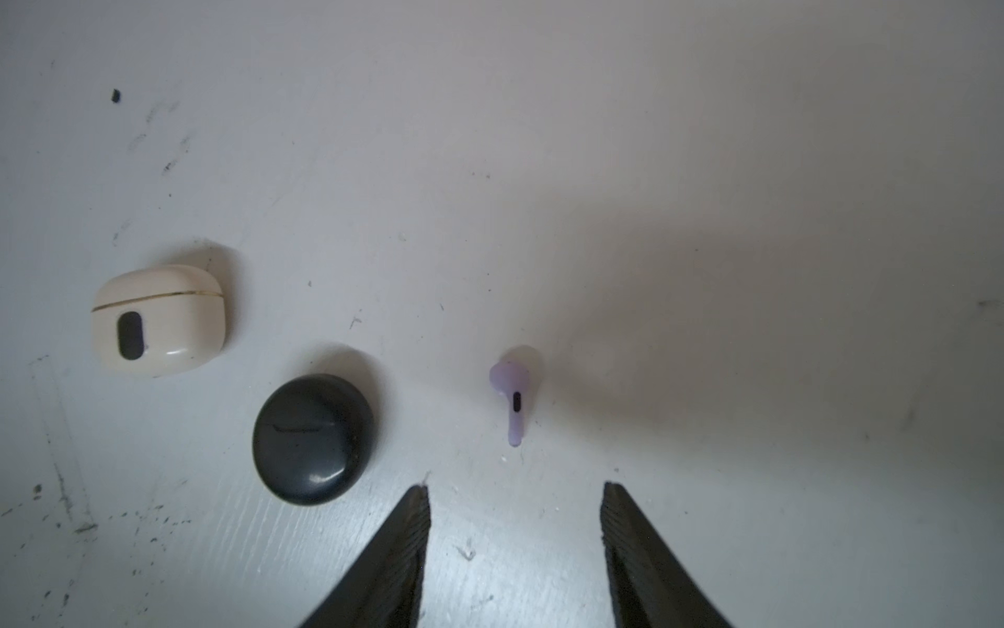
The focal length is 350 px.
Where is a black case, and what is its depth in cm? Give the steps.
Position in the image: (312, 438)
Edges: (252, 439), (374, 439)
Apparent span = 374 - 252 = 122 px
Physical span: about 4.8 cm
Depth = focal length * physical span / apparent span = 350 * 4.8 / 122 = 13.8 cm
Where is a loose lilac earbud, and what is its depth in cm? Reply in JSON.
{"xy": [514, 394], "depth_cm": 14.0}
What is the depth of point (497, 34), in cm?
17.1
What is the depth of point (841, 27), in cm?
15.6
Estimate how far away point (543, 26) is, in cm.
16.9
